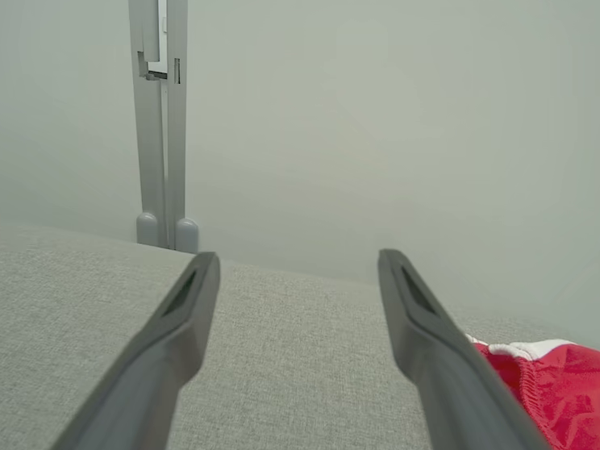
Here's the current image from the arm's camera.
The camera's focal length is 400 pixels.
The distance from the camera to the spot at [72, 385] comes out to 23 centimeters.
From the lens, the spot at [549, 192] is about 61 centimeters away.
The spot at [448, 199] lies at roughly 63 centimeters from the camera.
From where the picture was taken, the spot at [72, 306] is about 29 centimeters away.
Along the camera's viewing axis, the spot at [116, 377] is 7 centimeters out.
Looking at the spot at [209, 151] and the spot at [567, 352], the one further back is the spot at [209, 151].
